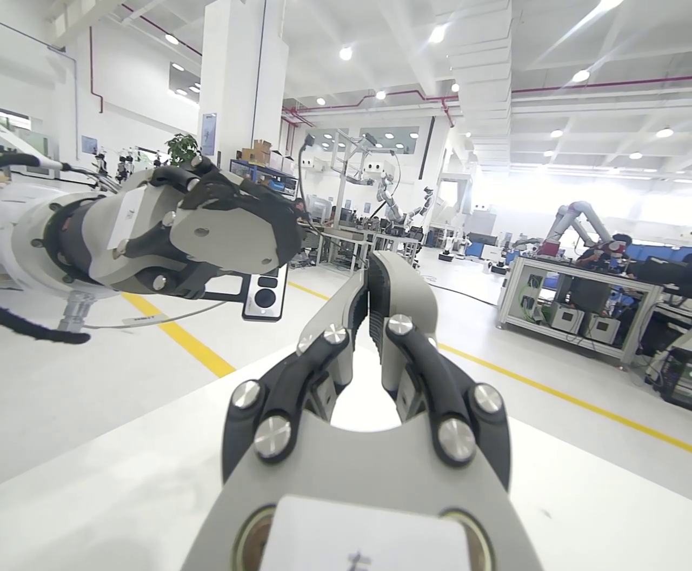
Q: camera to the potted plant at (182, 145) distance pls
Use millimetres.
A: 4441 mm.
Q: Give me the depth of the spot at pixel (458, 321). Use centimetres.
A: 294.8 cm.
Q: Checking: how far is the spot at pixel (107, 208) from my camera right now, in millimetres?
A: 144 mm.
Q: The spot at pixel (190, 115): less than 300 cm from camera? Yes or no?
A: No.
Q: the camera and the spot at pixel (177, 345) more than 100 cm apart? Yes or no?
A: Yes.
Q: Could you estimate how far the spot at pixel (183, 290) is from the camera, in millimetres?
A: 133 mm.
